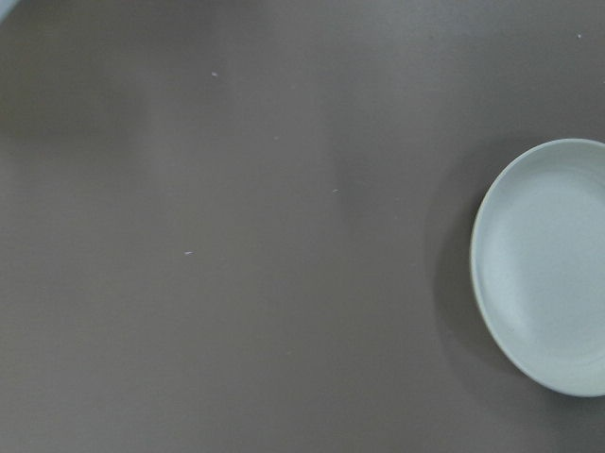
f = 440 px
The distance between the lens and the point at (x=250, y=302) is 31.8 centimeters.
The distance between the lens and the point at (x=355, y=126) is 34.7 centimeters.
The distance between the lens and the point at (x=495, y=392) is 34.4 centimeters.
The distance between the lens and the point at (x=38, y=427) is 28.4 centimeters.
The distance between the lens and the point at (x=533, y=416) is 34.7 centimeters.
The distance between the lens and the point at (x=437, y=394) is 33.5 centimeters.
